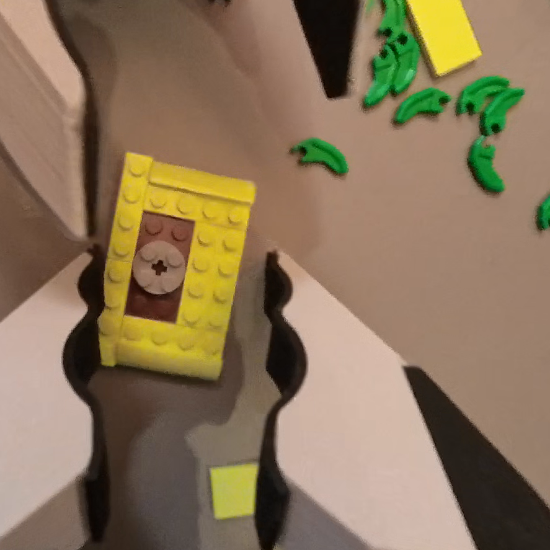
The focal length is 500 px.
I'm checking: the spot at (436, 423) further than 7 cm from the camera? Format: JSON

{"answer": true}

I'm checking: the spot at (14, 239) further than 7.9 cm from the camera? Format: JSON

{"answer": true}

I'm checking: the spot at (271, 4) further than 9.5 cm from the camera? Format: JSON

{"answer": true}

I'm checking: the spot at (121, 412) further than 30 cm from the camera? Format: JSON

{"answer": false}

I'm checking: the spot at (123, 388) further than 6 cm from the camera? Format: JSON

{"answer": true}

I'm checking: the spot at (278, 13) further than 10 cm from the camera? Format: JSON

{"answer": true}

